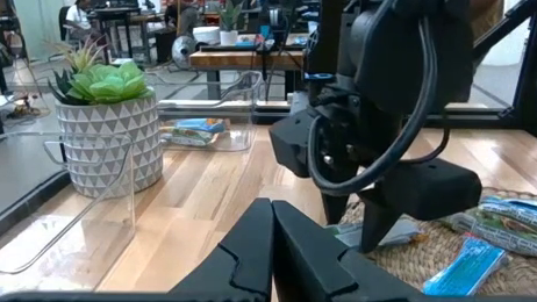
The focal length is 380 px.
Does reaching the potted plant at pixel x=106, y=100 mean moving the hand left or right?
(A) left
(B) right

(A) left

What's the remaining forward stroke to the potted plant at pixel x=106, y=100?
(A) 71.3 centimetres
(B) 36.0 centimetres

(B) 36.0 centimetres

